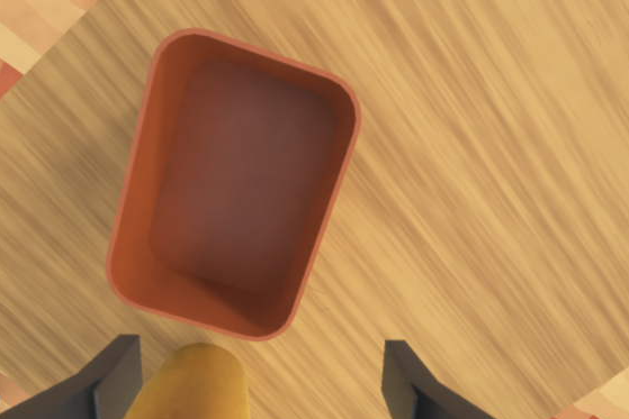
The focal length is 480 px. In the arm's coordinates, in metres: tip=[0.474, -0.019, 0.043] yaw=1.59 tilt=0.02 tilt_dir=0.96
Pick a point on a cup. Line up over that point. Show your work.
Cup: pixel (182, 415)
Spot straight below the gripper: (270, 244)
Offset right in the picture ~ -0.034 m
Offset up in the picture ~ -0.051 m
Picture right, in the arm's axes = (cos(yaw), sin(yaw)) = (cos(1.59), sin(1.59)) = (-0.019, 1.000)
Picture up, in the arm's axes = (-sin(yaw), cos(yaw)) = (-1.000, -0.019)
Move = offset right * picture right + offset up * picture up = -0.034 * (-0.019, 1.000) + (-0.051) * (-1.000, -0.019) = (0.052, -0.033) m
Goal = tip + move = (0.474, -0.019) + (0.052, -0.033) = (0.526, -0.052) m
Length of the move = sqrt(0.052**2 + (-0.033)**2) = 0.062 m
Already lined up (within 0.02 m)? 0.062 >= 0.02, so no
